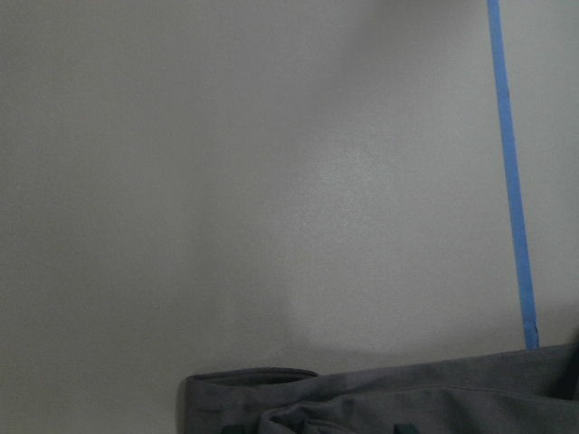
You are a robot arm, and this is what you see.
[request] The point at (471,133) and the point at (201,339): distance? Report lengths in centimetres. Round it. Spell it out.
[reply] Twenty centimetres.
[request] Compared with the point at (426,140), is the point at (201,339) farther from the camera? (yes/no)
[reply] No.
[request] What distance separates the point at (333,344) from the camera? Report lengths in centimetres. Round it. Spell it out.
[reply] Twenty centimetres.
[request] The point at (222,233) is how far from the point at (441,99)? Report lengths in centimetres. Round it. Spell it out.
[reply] Sixteen centimetres.
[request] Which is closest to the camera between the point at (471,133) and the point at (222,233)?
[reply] The point at (222,233).
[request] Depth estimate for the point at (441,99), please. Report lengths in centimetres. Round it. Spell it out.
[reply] Twenty-six centimetres.
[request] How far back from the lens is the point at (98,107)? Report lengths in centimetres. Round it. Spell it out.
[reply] Twenty centimetres.
